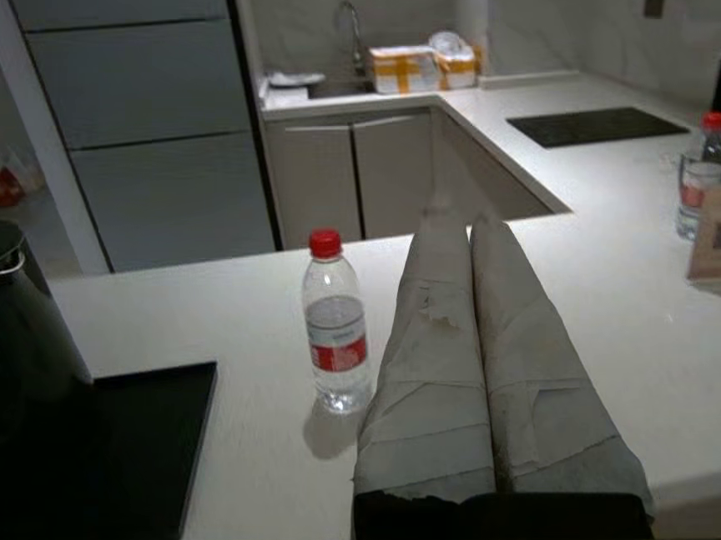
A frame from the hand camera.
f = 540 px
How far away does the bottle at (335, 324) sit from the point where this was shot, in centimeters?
56.7 centimeters

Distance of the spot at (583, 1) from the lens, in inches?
75.3 inches

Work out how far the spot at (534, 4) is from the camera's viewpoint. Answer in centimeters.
190.3 centimeters

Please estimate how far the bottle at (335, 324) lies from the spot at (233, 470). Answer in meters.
0.182 meters

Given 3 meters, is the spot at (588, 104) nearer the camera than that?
Yes

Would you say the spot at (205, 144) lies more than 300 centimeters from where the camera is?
No

